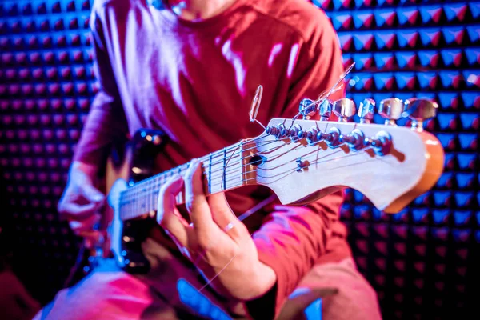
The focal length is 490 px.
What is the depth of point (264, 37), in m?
0.71
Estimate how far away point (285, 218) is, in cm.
74.7
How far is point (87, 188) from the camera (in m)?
1.07
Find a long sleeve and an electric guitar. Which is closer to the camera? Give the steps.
Long sleeve: at (317, 218), depth ≈ 76.9 cm
Electric guitar: at (288, 165), depth ≈ 57.7 cm
Compare the depths: 57.7 < 76.9
Answer: electric guitar
